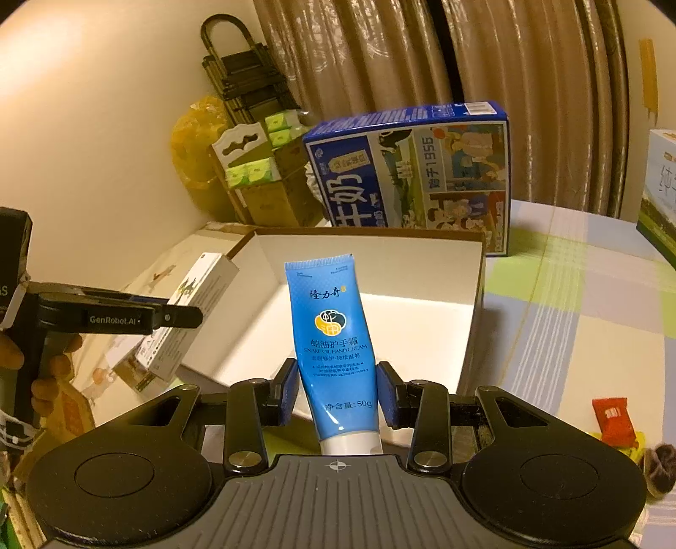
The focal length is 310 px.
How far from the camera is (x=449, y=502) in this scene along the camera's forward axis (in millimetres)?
44

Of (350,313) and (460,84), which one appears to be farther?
(460,84)

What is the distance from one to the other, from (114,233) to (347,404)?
1676 millimetres

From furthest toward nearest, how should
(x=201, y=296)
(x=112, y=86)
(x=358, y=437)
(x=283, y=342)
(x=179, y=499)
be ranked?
(x=112, y=86), (x=283, y=342), (x=201, y=296), (x=358, y=437), (x=179, y=499)

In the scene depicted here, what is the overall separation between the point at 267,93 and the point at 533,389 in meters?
2.021

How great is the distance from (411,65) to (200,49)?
117.6 centimetres

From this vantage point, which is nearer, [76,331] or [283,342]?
[76,331]

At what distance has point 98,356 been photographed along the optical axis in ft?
3.393

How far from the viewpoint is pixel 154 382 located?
0.758 meters

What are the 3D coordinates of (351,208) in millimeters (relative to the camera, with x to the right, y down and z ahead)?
(22, -124, 467)

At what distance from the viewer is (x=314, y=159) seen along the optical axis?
42.3 centimetres

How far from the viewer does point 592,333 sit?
29.9 cm

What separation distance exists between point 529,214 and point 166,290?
1.362m

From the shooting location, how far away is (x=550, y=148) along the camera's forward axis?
1087 mm

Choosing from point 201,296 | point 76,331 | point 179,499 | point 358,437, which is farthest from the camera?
point 201,296

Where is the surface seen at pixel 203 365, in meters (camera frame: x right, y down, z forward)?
(-0.189, 0.106, 0.412)

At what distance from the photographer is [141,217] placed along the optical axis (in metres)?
1.404

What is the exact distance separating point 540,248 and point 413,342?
0.277 m

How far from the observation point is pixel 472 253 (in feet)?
1.107

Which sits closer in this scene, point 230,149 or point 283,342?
point 283,342

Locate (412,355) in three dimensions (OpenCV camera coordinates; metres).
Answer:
(0.090, 0.077, 0.367)

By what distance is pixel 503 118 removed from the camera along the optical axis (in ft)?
1.003

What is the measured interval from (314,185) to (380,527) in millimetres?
1239
